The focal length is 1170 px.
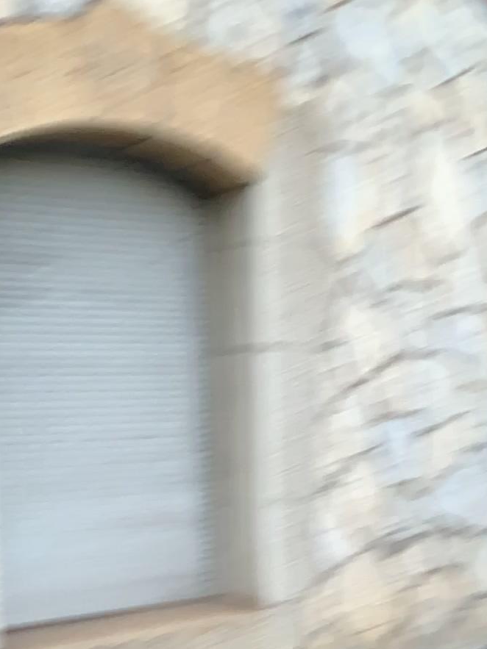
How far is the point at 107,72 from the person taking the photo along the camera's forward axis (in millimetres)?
4690

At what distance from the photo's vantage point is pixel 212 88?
505cm

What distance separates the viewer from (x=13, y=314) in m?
4.69

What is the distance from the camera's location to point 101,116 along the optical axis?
4.64 meters

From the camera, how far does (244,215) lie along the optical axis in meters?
5.10

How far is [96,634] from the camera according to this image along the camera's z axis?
4692 mm
